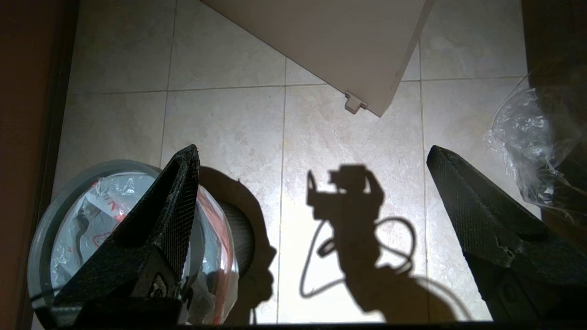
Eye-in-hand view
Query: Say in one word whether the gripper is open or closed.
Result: Open
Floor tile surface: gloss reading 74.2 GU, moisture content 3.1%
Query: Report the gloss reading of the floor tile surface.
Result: The floor tile surface has a gloss reading of 74.2 GU.
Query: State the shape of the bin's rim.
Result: Round
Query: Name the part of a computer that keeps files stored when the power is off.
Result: The storage drive
Query: How far is pixel x=526, y=118 from where the picture was taken? Reply in plain English.
Result: About 22.2 inches.
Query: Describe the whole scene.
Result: The view looks down on a pale tiled floor between two dark gripper fingers, with a dark shadow of the device and a looping cable cast across the tiles. A round bin with a plastic liner sits at the lower left, and crumpled clear plastic lies at the right. A flat beige panel with a small tab at its corner extends in from the top.
